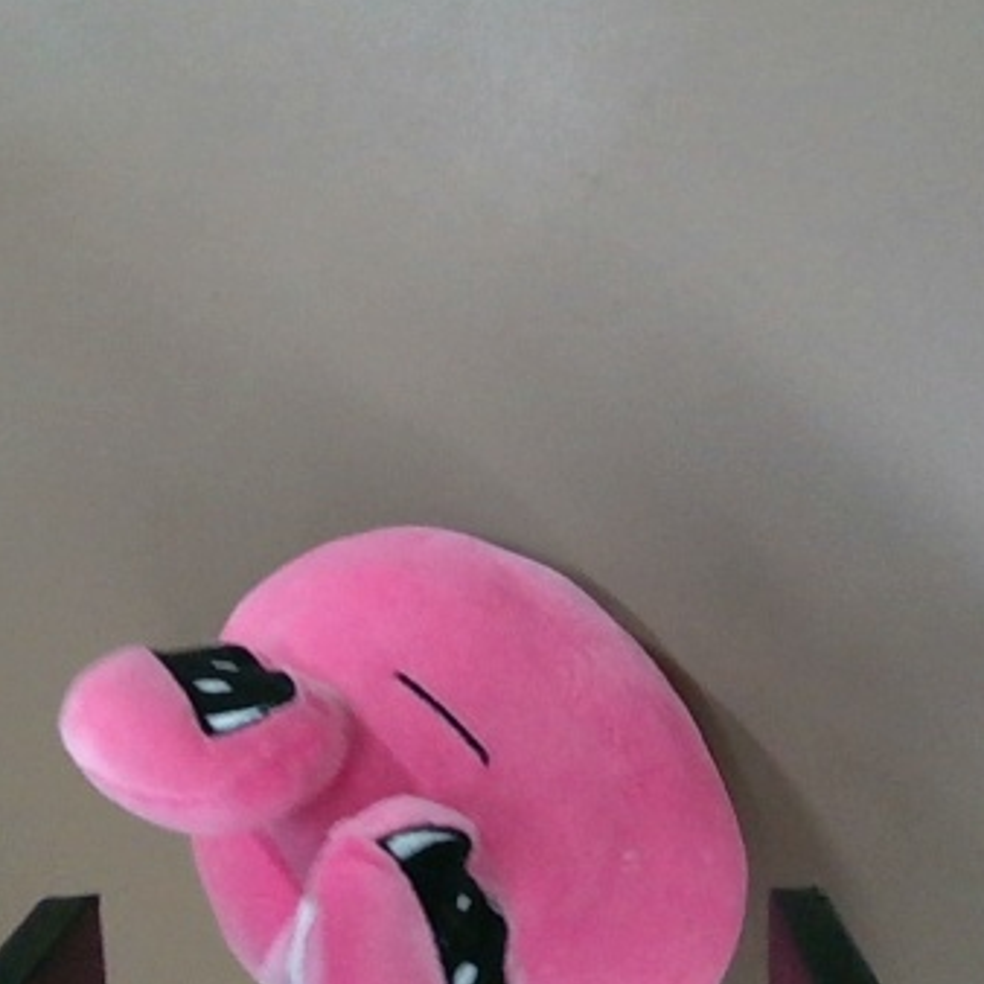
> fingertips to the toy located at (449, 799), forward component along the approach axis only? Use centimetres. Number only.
11
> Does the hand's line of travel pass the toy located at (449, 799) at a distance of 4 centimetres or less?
yes
